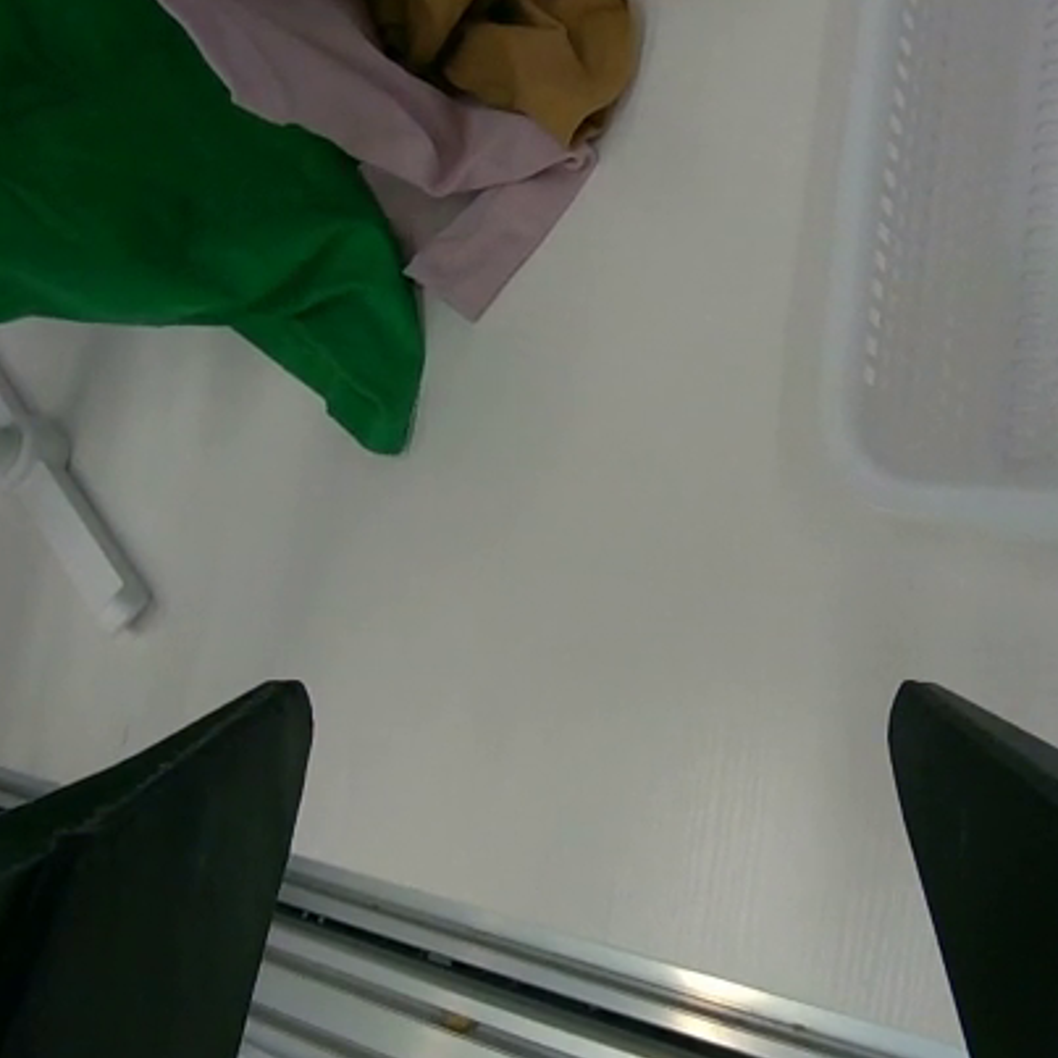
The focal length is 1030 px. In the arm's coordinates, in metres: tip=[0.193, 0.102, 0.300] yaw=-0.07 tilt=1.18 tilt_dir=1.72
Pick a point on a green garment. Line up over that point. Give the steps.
Green garment: pixel (1, 140)
Going straight down, the gripper lands at: (968, 778)
Error right in the image: about -0.337 m
Error up in the image: about 0.272 m
Image right, in the arm's axes = (cos(yaw), sin(yaw)) = (cos(-0.07), sin(-0.07)) = (0.998, -0.070)
Image up, in the arm's axes = (-sin(yaw), cos(yaw)) = (0.070, 0.998)
Move = error right * image right + error up * image up = -0.337 * (0.998, -0.070) + 0.272 * (0.070, 0.998) = (-0.317, 0.295) m
New position = tip + move = (0.193, 0.102) + (-0.317, 0.295) = (-0.124, 0.397) m
Distance to move = sqrt((-0.317)^2 + 0.295^2) = 0.433 m
Lined up to begin with (within 0.02 m)? 0.433 >= 0.02, so no
